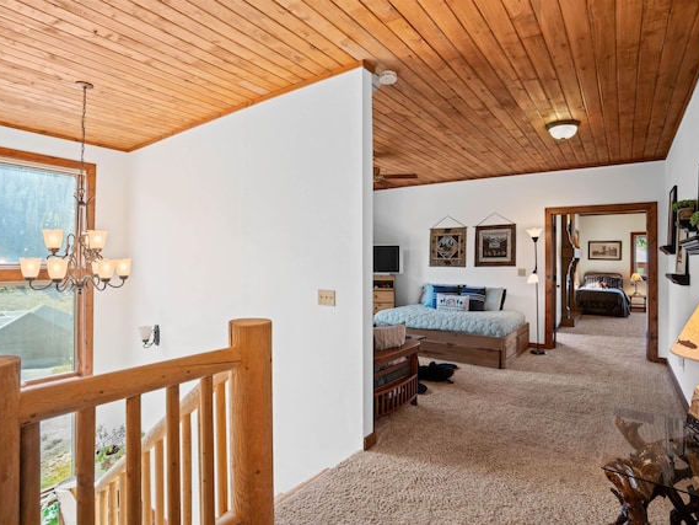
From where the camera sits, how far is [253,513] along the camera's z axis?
1.46 m

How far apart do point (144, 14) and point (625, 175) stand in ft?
18.7

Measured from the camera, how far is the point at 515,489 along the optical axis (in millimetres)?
2206

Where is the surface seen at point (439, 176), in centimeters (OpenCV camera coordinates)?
(140, -134, 639)

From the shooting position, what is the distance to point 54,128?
13.5 ft

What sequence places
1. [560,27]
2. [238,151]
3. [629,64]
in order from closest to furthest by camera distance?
[560,27] → [629,64] → [238,151]

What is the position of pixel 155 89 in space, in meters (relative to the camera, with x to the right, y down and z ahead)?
(-1.48, -1.32, 3.18)

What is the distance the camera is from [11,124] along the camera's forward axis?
396 cm

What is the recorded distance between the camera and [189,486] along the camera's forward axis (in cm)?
158

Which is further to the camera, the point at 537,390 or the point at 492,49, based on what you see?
the point at 537,390

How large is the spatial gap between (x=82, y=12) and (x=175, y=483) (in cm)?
236

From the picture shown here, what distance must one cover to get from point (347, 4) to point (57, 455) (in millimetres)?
5094

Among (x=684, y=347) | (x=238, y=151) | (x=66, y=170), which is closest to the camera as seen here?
(x=684, y=347)

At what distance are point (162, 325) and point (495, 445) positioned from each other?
334cm

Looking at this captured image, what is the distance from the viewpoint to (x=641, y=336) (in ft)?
22.1

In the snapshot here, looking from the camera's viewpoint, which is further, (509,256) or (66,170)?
(509,256)

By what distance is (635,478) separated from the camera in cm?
152

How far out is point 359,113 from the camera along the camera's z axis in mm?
2683

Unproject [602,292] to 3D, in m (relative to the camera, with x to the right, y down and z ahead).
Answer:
(5.67, 0.66, 9.08)

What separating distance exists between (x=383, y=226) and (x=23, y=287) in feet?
16.8

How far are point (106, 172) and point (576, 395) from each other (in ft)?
17.9

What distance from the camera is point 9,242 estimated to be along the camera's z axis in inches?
160

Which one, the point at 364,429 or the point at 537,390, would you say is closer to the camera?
the point at 364,429
